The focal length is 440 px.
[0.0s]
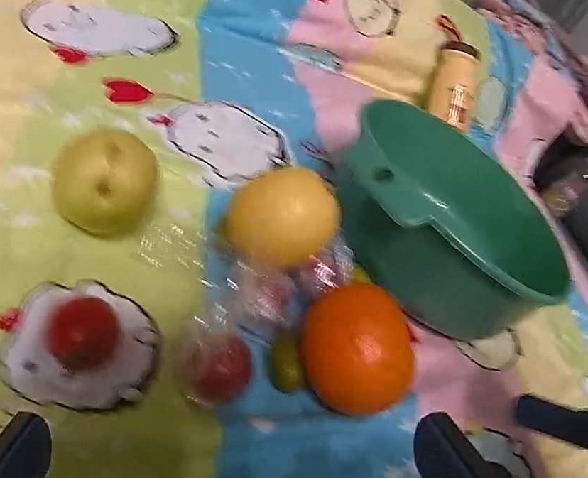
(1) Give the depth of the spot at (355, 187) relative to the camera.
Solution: Measured from the camera, the spot at (355, 187) is 26.7 centimeters away.
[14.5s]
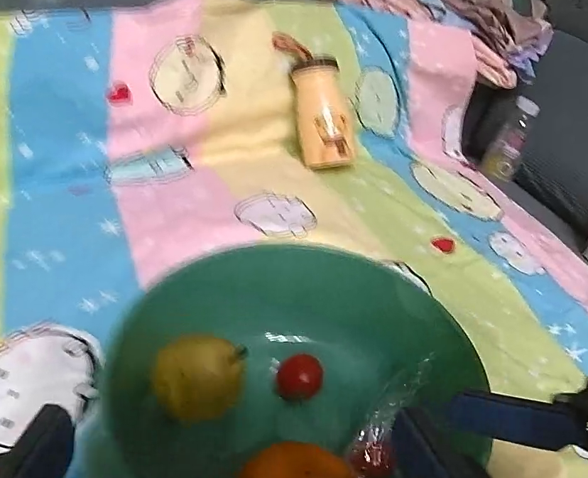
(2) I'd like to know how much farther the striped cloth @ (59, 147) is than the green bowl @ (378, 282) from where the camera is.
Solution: Relative to the green bowl @ (378, 282), the striped cloth @ (59, 147) is further back by 16.0 centimeters.
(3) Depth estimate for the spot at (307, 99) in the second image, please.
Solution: The scene depth at the spot at (307, 99) in the second image is 52.6 centimeters.
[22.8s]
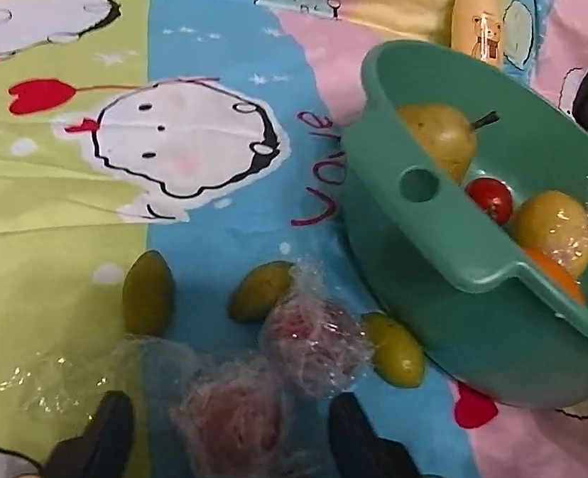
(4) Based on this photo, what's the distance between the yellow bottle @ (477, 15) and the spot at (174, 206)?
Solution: distance from the yellow bottle @ (477, 15) to the spot at (174, 206) is roughly 47.1 centimeters
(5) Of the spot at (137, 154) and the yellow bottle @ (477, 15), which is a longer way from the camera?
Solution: For the spot at (137, 154) versus the yellow bottle @ (477, 15), the deeper object is the yellow bottle @ (477, 15).
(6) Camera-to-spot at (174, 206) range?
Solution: In camera coordinates, the spot at (174, 206) has a depth of 18.1 centimeters.
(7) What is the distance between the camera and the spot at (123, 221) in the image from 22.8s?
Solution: The range from the camera to the spot at (123, 221) in the image from 22.8s is 16.7 centimeters.
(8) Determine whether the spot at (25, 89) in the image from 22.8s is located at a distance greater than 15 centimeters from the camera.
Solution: yes
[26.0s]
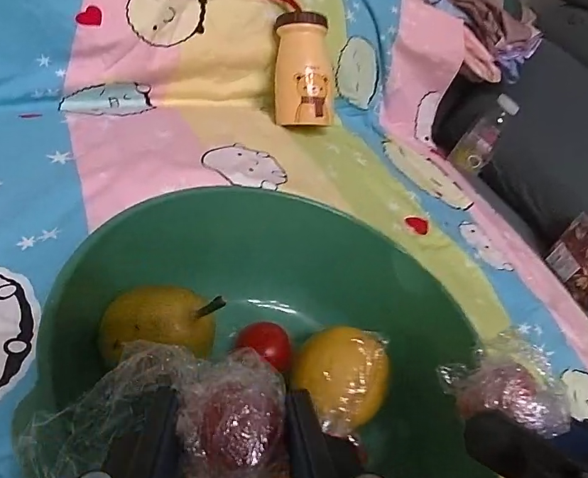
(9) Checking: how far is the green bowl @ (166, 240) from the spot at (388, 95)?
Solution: The segment joining the green bowl @ (166, 240) and the spot at (388, 95) has a length of 55.3 centimeters.
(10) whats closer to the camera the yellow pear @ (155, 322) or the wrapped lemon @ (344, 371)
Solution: Measured from the camera, the closer of the yellow pear @ (155, 322) and the wrapped lemon @ (344, 371) is the yellow pear.
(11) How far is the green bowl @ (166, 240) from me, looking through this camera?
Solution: The z-distance from the camera to the green bowl @ (166, 240) is 21.3 centimeters.
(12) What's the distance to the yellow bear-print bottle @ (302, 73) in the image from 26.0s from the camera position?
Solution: Looking through the camera, the yellow bear-print bottle @ (302, 73) in the image from 26.0s is about 47.1 centimeters away.
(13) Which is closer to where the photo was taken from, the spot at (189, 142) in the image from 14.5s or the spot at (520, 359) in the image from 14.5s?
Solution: Of the two, the spot at (189, 142) in the image from 14.5s and the spot at (520, 359) in the image from 14.5s, the one nearest the camera is the spot at (520, 359) in the image from 14.5s.
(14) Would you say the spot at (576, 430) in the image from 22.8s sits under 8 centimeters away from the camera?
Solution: no
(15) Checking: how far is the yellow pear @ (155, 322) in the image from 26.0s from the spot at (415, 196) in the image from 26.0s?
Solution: As the crow flies, the yellow pear @ (155, 322) in the image from 26.0s to the spot at (415, 196) in the image from 26.0s is 40.5 centimeters.
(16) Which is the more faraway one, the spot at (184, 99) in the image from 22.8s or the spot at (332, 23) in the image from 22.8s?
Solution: Of the pair the spot at (184, 99) in the image from 22.8s and the spot at (332, 23) in the image from 22.8s, the one farther out is the spot at (332, 23) in the image from 22.8s.
